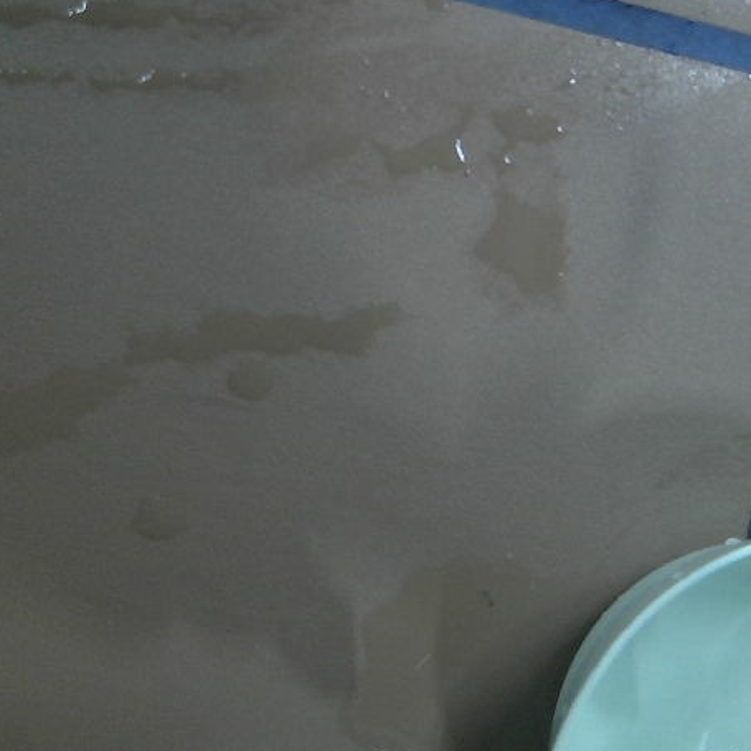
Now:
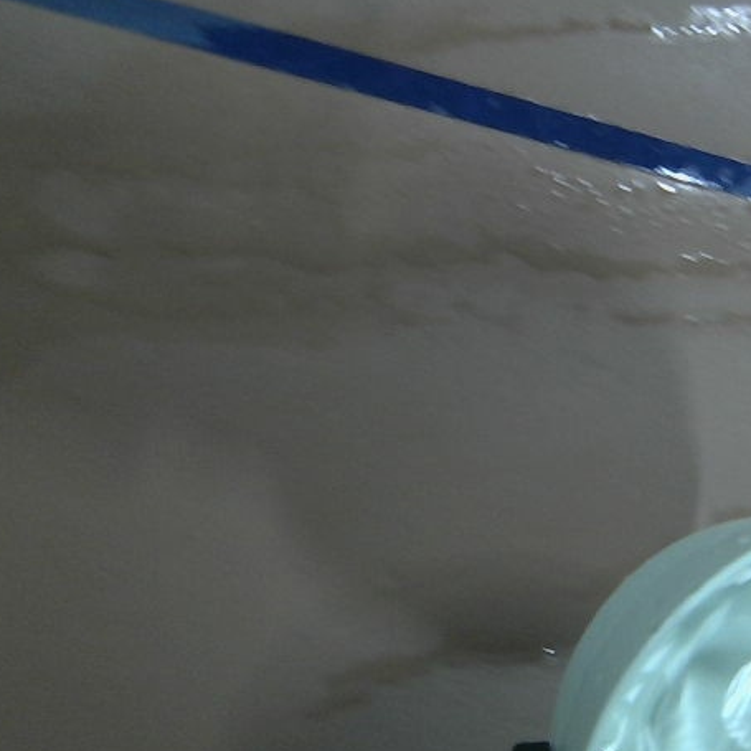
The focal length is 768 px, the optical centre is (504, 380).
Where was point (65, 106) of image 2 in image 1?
out of view
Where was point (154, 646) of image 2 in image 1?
out of view
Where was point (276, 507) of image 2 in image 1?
out of view
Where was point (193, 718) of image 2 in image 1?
out of view
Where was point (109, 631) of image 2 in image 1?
out of view
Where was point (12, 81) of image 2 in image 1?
out of view
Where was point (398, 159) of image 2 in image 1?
out of view
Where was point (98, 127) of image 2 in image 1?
out of view
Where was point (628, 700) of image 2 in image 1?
out of view
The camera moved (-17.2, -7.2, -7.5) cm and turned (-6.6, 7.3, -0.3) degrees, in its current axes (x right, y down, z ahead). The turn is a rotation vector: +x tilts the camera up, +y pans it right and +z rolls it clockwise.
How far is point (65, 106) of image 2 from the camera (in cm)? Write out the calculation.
Match in image 1: out of view, so can't triangulate
Depth by eye ≈ 18.6 cm
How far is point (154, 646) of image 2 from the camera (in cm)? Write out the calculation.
Match in image 1: out of view, so can't triangulate
Depth by eye ≈ 20.3 cm
